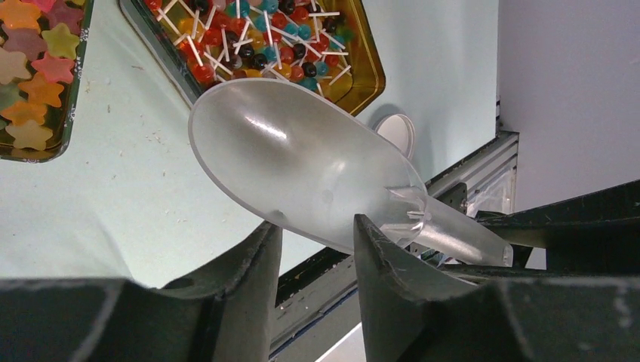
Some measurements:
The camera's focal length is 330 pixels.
1. Checking: how far is pixel (450, 138) from my camera right now?
Options: 0.279 m | 0.527 m
0.527 m
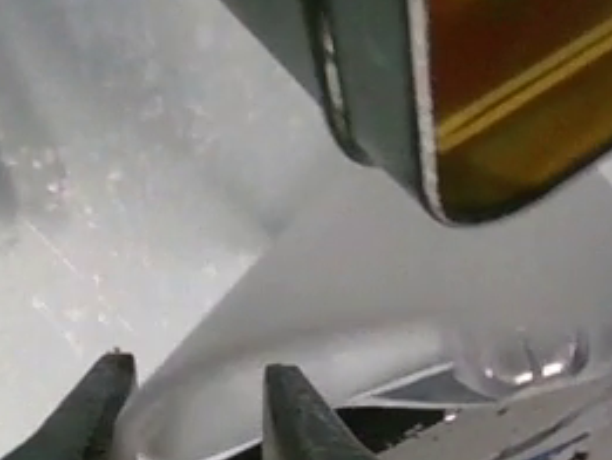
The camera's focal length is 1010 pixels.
2. Checking: how far is pixel (531, 45) from my camera right now?
Options: 0.487 m | 0.114 m | 0.236 m
0.114 m
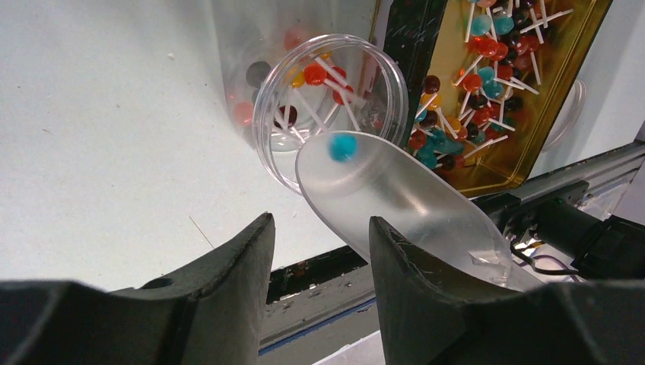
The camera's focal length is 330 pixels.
3. Checking: how far is pixel (558, 36) from my camera right now?
Options: 1.235 m | 0.576 m | 0.269 m | 2.648 m
0.269 m
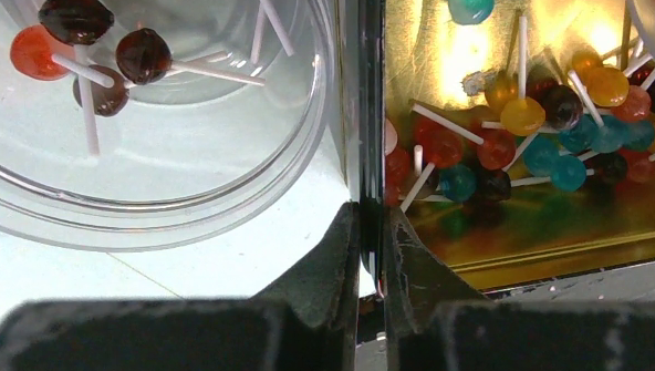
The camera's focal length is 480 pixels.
4. Checking: how far is pixel (93, 278) from my camera right now?
Options: 0.952 m | 0.206 m | 0.096 m | 0.443 m
0.206 m
